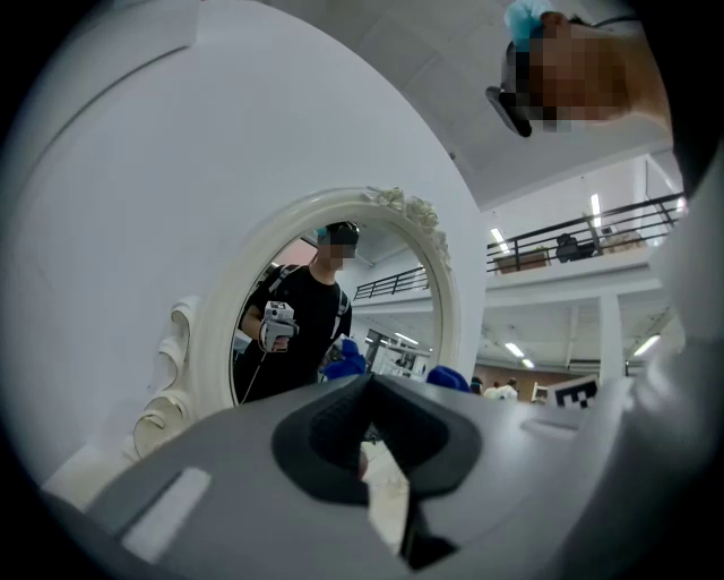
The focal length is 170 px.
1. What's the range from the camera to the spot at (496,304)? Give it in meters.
2.346 m
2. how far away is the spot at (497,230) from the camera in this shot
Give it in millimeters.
3980 mm
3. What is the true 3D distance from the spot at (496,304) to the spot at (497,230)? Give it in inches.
117.9 in
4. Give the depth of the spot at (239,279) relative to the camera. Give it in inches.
8.2 in
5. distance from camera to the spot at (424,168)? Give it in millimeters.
527 mm
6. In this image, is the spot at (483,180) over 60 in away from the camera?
yes
